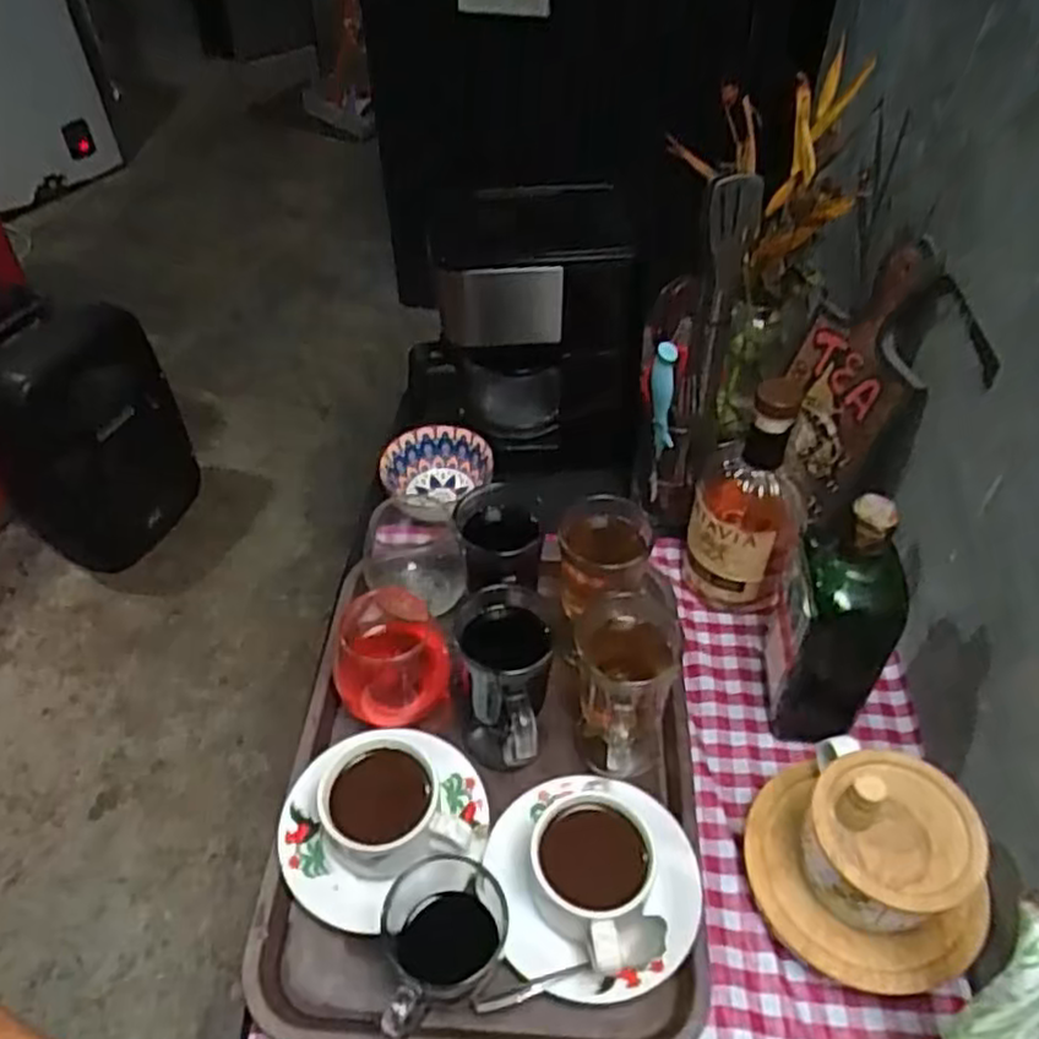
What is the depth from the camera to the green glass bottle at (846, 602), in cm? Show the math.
Edge pixels: (883, 495), (788, 742)
Real size across the view ~ 18.8 cm
Size in pixels = sqrt((883 - 788)**2 + (742 - 495)**2) = 265 px
Focal length ~ 820 px
Depth = focal length * real size / size in pixels = 820 * 18.8 / 265 = 58.2 cm
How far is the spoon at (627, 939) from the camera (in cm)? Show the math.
Edge pixels: (473, 1003), (665, 945)
Real size across the view ~ 12.9 cm
Size in pixels = sqrt((665 - 473)**2 + (1003 - 945)**2) = 201 px
Depth = focal length * real size / size in pixels = 820 * 12.9 / 201 = 52.6 cm
